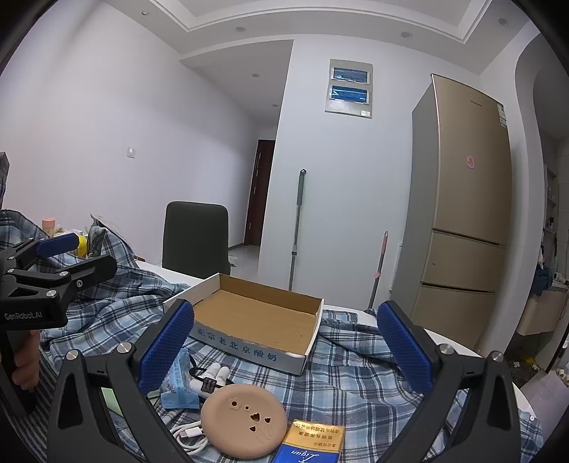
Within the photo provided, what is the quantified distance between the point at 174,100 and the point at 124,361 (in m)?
2.561

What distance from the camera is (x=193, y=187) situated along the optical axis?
8.413 feet

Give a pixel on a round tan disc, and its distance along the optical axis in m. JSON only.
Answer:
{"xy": [244, 422], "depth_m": 0.145}

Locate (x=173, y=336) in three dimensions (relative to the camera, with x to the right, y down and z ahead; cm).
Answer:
(-4.9, 4.4, 8.1)

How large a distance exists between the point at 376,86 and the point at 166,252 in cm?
179.4

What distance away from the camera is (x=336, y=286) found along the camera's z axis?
144.6 cm

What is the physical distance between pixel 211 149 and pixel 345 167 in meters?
2.119

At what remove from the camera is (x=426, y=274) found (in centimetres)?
83.9

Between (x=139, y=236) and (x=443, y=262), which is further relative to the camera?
(x=139, y=236)

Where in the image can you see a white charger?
[191,432]

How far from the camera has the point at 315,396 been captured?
21.4cm

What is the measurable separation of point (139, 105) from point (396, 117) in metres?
2.126

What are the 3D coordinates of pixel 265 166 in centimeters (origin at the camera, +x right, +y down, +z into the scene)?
(-36.9, -142.2, 419.7)

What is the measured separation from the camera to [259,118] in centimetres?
364.0

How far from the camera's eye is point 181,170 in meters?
2.268

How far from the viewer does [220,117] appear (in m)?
2.725

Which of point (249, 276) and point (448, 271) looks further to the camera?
point (249, 276)

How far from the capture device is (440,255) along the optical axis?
0.809 meters

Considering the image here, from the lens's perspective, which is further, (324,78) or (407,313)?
(324,78)
